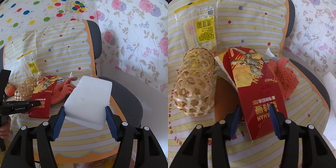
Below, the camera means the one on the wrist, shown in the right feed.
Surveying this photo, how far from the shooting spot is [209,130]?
61 mm

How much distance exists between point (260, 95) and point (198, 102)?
3.60 inches

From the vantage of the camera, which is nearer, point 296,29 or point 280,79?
point 280,79

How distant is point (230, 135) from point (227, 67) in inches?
5.22

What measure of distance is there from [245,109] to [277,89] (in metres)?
0.071

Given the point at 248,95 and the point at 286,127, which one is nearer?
the point at 286,127

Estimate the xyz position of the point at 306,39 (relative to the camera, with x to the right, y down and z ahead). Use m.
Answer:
(0.388, -0.326, 0.416)

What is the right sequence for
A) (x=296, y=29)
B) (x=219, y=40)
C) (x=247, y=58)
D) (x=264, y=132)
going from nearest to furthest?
(x=264, y=132), (x=247, y=58), (x=219, y=40), (x=296, y=29)

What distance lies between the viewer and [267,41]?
0.291m

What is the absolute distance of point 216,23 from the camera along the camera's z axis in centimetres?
15.4

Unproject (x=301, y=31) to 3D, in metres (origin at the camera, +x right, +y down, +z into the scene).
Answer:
(0.354, -0.391, 0.411)

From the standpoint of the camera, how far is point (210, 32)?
15.2cm

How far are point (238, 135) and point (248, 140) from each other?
0.057ft

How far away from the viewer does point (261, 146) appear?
0.099 metres

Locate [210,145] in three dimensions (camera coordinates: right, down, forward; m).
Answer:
(-0.064, 0.091, 0.082)

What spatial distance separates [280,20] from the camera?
0.239m

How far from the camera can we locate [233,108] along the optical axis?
123 mm

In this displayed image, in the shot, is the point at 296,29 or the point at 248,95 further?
the point at 296,29

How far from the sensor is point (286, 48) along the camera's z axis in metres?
0.577

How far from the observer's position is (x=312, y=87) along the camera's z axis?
0.229 metres

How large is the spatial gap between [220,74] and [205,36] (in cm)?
11.5

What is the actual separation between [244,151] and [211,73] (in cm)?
14.3

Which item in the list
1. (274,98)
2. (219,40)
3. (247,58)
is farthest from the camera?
(219,40)
